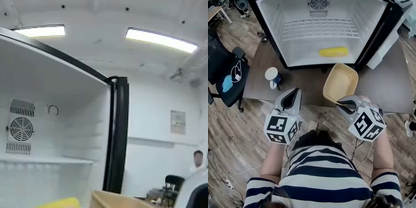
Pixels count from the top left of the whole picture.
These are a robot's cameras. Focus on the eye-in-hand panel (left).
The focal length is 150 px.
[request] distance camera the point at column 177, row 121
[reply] 3893 millimetres
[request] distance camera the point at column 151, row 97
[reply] 3942 millimetres
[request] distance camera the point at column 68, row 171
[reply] 486 millimetres
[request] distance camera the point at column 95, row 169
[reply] 421 millimetres
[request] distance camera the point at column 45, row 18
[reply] 2668 millimetres
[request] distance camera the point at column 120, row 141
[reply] 439 millimetres
